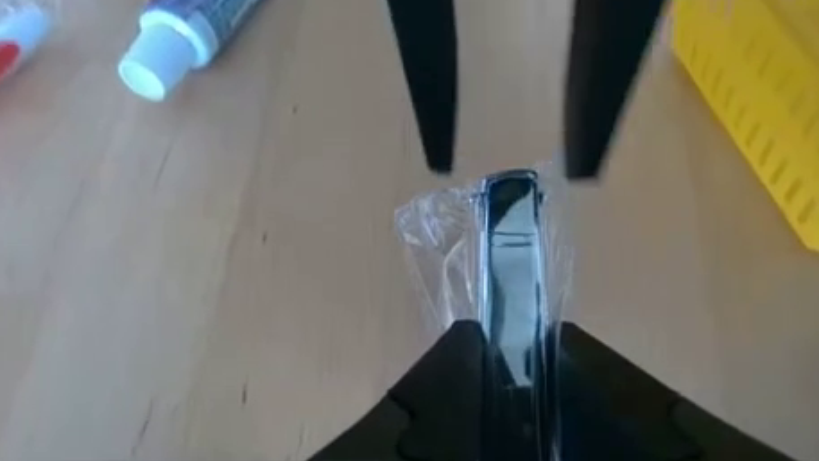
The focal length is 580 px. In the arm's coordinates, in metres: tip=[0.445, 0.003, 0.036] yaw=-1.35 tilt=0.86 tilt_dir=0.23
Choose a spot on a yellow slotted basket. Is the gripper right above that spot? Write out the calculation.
Yellow slotted basket: pixel (807, 101)
Where the gripper would land: (519, 350)
Offset right in the image ≈ 0.077 m
Offset up in the image ≈ 0.069 m
Image right, in the arm's axes = (cos(yaw), sin(yaw)) = (cos(-1.35), sin(-1.35)) = (0.219, -0.976)
Image up, in the arm's axes = (-sin(yaw), cos(yaw)) = (0.976, 0.219)
Move = offset right * image right + offset up * image up = 0.077 * (0.219, -0.976) + 0.069 * (0.976, 0.219) = (0.084, -0.060) m
Target = tip + move = (0.445, 0.003) + (0.084, -0.060) = (0.529, -0.057) m
Distance to move = sqrt(0.084^2 + (-0.060)^2) = 0.103 m
Lined up (within 0.02 m)? 0.103 >= 0.02, so no
